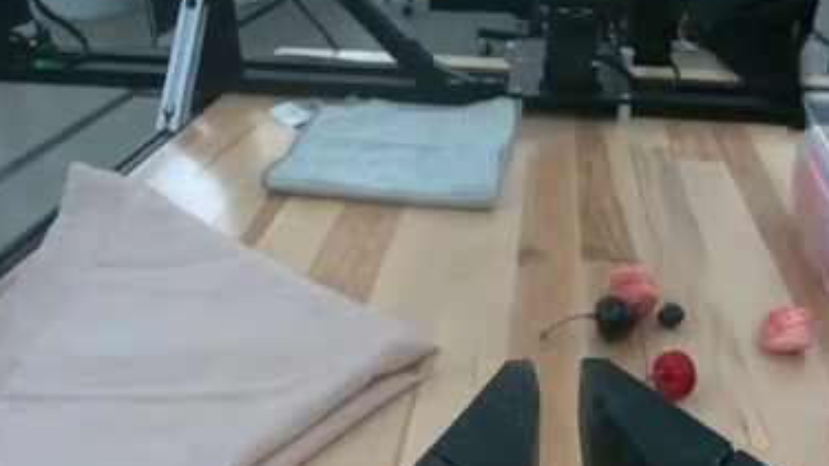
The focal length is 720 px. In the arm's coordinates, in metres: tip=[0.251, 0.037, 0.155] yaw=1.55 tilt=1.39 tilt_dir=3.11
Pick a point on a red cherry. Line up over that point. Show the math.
Red cherry: at (675, 372)
Spot straight below the gripper: below the image
Offset right in the image ≈ 0.094 m
Offset up in the image ≈ 0.197 m
Image right, in the arm's axes = (cos(yaw), sin(yaw)) = (cos(1.55), sin(1.55)) = (0.021, 1.000)
Image up, in the arm's axes = (-sin(yaw), cos(yaw)) = (-1.000, 0.021)
Move = offset right · image right + offset up · image up = 0.094 · (0.021, 1.000) + 0.197 · (-1.000, 0.021) = (-0.195, 0.098) m
New position = tip + move = (0.251, 0.037) + (-0.195, 0.098) = (0.056, 0.135) m
Distance to move = √((-0.195)² + 0.098²) = 0.218 m
Lined up to begin with (within 0.02 m)? 0.218 ≥ 0.02, so no
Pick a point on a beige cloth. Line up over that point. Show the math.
Beige cloth: at (164, 367)
Spot straight below the gripper: below the image
Offset right in the image ≈ -0.164 m
Offset up in the image ≈ 0.198 m
Image right, in the arm's axes = (cos(yaw), sin(yaw)) = (cos(1.55), sin(1.55)) = (0.021, 1.000)
Image up, in the arm's axes = (-sin(yaw), cos(yaw)) = (-1.000, 0.021)
Move = offset right · image right + offset up · image up = -0.164 · (0.021, 1.000) + 0.198 · (-1.000, 0.021) = (-0.201, -0.160) m
New position = tip + move = (0.251, 0.037) + (-0.201, -0.160) = (0.050, -0.123) m
Distance to move = √((-0.201)² + (-0.160)²) = 0.257 m
Lined up to begin with (within 0.02 m)? 0.257 ≥ 0.02, so no
